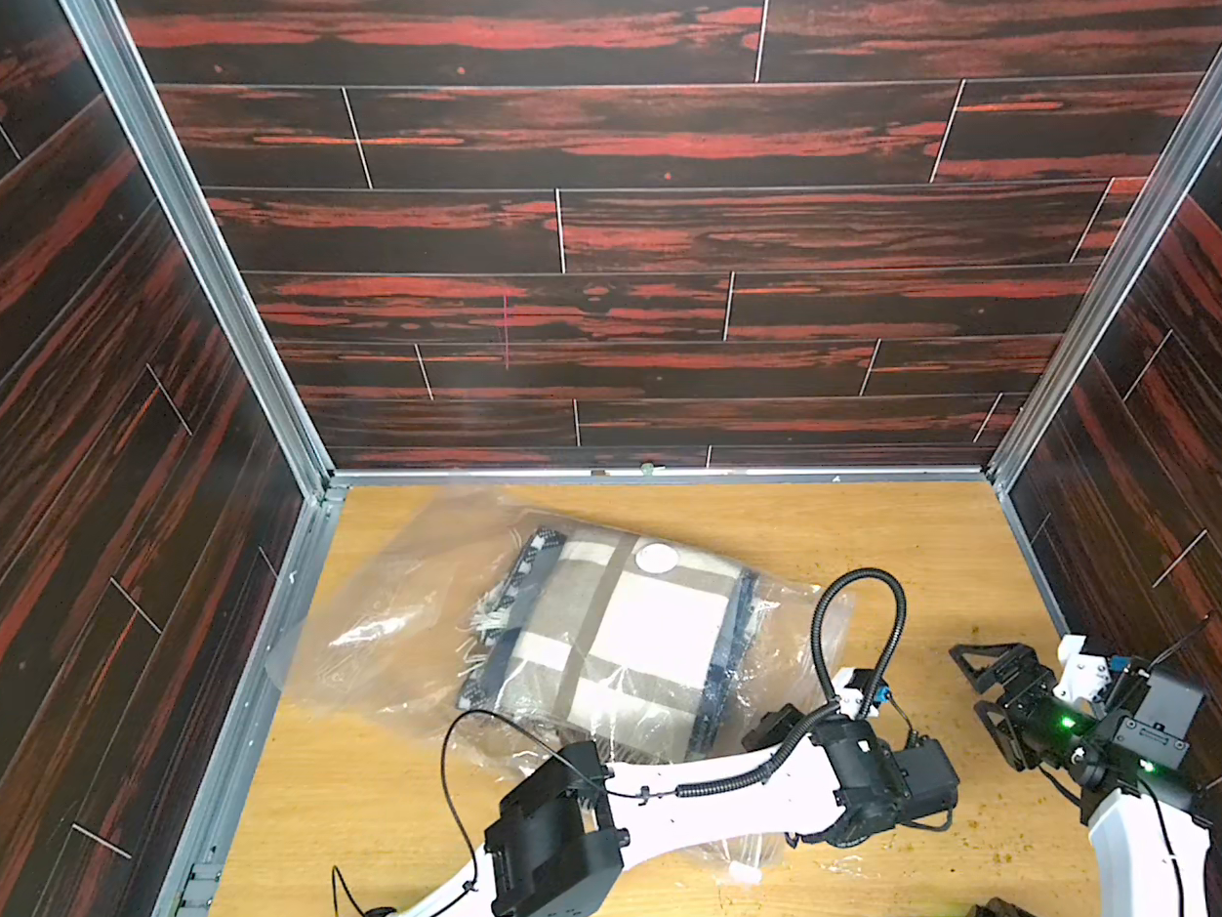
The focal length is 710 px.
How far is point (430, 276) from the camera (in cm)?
95.0
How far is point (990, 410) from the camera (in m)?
1.164
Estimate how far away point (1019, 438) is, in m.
1.164
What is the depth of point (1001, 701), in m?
0.704
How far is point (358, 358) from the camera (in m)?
1.066
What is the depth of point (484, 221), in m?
0.896
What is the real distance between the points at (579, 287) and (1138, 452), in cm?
76.0
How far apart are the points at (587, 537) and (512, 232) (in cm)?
39.7
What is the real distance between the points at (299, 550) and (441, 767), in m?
0.787
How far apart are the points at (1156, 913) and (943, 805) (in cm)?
17.1
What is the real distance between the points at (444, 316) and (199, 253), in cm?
30.8
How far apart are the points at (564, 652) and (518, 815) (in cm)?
31.8
